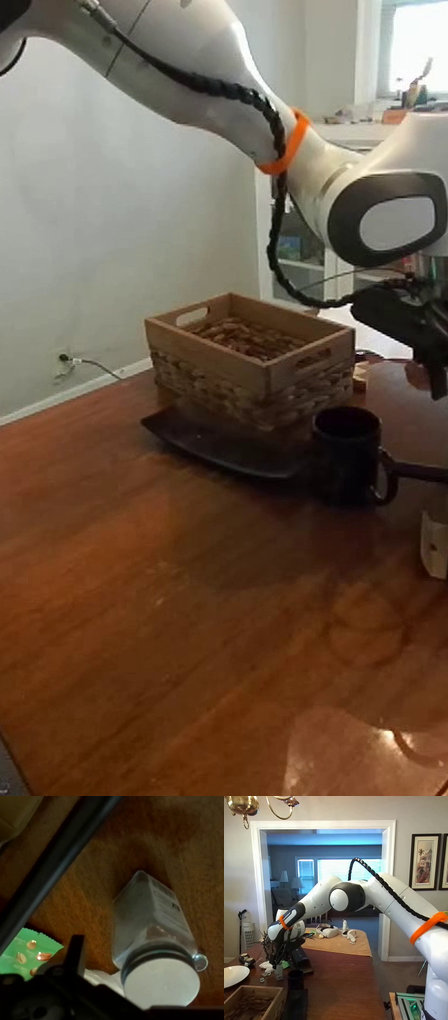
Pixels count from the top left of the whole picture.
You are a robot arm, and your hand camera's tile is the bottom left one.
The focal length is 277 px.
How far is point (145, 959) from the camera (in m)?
0.153
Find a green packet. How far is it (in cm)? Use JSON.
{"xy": [24, 948], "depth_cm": 26.0}
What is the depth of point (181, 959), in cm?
15.1
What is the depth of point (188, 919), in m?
0.252
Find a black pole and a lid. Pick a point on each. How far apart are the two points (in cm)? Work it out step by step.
Black pole: at (51, 873), depth ≈ 17.5 cm
Lid: at (162, 982), depth ≈ 15.7 cm
Offset across the image ≈ 9.3 cm
Depth offset = 17.5 - 15.7 = 1.8 cm
Distance = √(offset across the image² + depth offset²) = √(9.3² + 1.8²) = 9.5 cm
